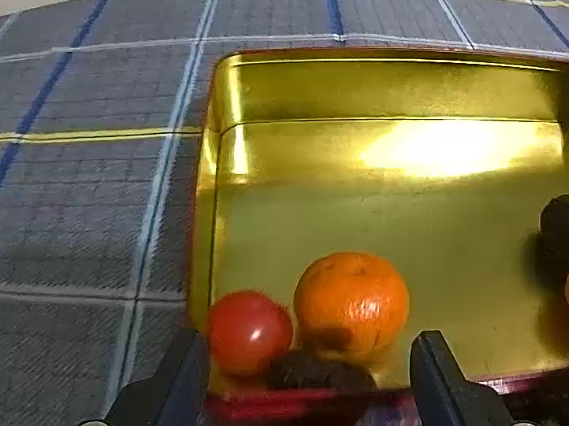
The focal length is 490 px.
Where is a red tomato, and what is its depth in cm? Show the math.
Pixel: (249, 329)
Endpoints: (238, 291), (260, 371)
Span in the image = sqrt((260 - 238)**2 + (371 - 291)**2) = 83 px
Actual span ~ 2.9 cm
Depth = focal length * actual span / span in the image = 490 * 2.9 / 83 = 17.1 cm
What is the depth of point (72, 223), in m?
0.226
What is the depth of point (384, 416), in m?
0.141
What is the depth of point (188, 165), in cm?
25.4
